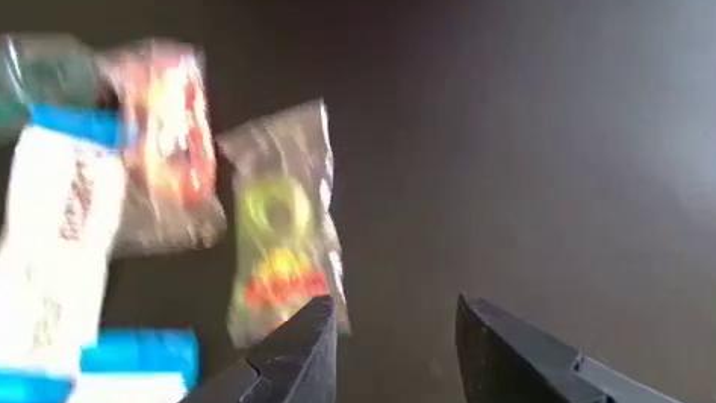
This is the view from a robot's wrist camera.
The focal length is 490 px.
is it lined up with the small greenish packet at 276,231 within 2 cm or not No
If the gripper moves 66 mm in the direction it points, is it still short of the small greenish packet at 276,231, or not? No
